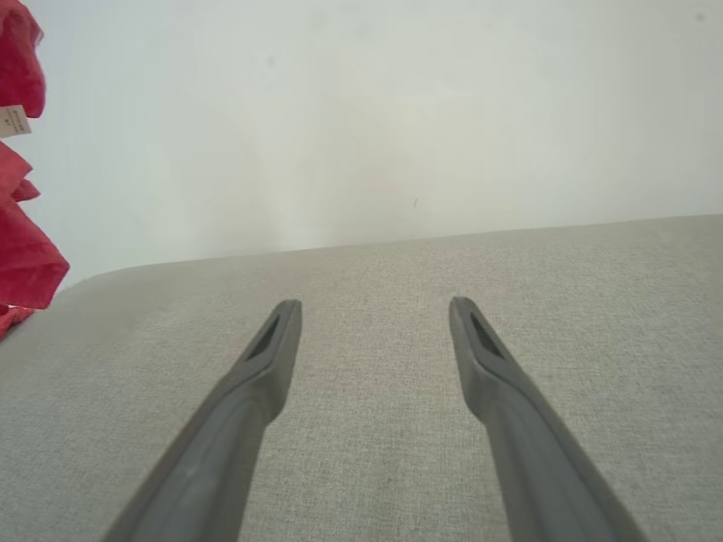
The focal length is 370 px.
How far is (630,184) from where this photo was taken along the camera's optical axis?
0.52 m

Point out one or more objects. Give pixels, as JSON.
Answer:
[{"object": "small label", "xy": [7, 120]}]

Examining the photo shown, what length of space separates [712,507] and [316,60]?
63.9 centimetres

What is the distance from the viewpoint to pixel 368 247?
47.0 cm

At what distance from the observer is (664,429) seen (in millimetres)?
172

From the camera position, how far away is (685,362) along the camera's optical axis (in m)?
0.20

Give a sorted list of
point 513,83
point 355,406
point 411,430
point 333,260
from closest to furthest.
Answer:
1. point 411,430
2. point 355,406
3. point 333,260
4. point 513,83

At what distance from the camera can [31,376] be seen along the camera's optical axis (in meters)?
0.36

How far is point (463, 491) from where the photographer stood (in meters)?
0.17

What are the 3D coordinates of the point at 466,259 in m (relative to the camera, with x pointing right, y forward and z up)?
(0.110, 0.379, 0.012)

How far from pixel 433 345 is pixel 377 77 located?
0.45 m

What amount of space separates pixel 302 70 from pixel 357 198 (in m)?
0.20

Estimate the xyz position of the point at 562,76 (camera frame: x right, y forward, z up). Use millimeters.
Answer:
(270, 490, 261)

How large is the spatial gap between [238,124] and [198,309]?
38.2 centimetres

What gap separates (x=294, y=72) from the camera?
589 millimetres

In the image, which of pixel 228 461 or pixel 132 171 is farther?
pixel 132 171

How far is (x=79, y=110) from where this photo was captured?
2.345 ft
